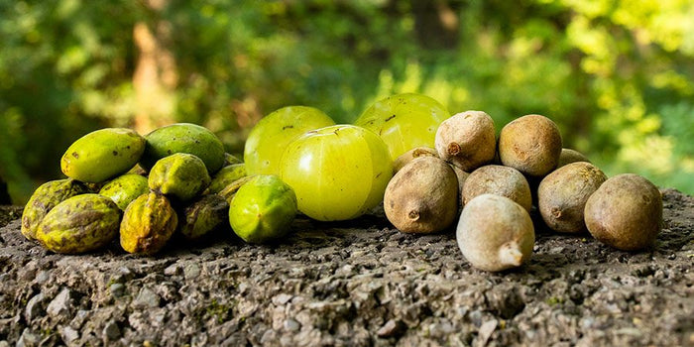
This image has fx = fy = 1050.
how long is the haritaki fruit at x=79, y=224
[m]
My estimate is 0.024 meters.
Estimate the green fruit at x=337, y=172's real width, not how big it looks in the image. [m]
roughly 0.033 meters
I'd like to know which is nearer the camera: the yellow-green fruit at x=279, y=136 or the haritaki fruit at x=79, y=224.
The closer one is the haritaki fruit.
